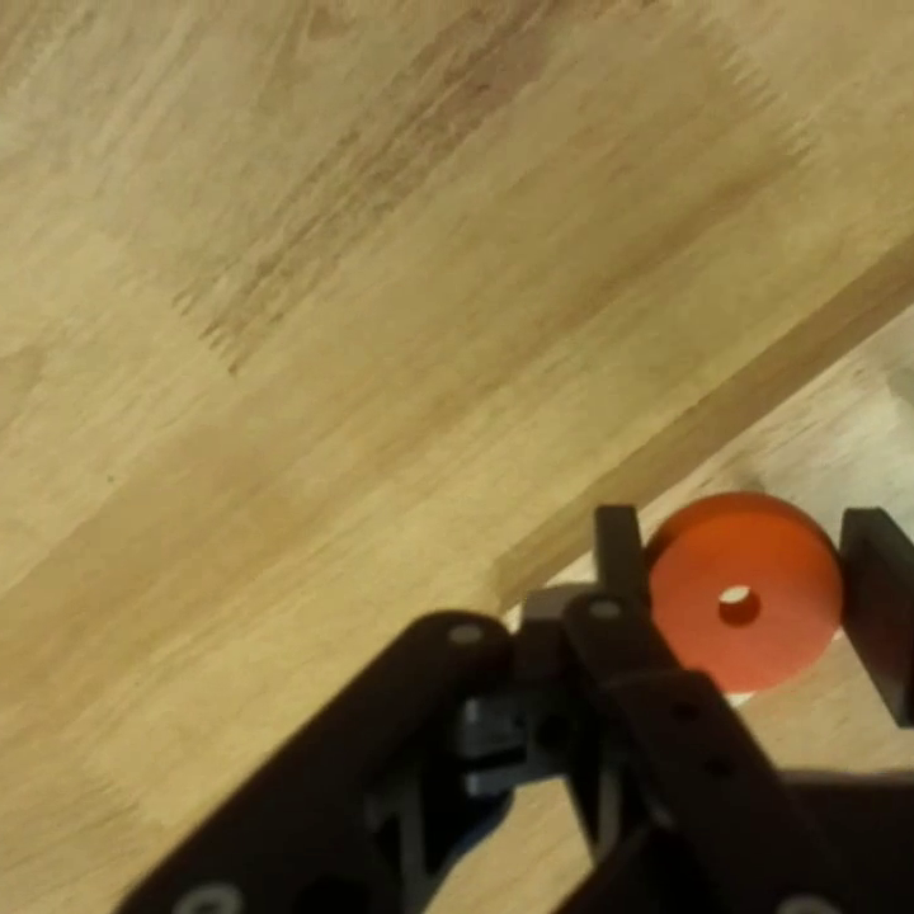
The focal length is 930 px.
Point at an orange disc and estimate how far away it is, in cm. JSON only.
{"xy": [739, 554], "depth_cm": 15.9}
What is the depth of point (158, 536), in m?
0.238
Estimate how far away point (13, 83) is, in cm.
20.8
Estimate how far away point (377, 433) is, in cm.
22.6
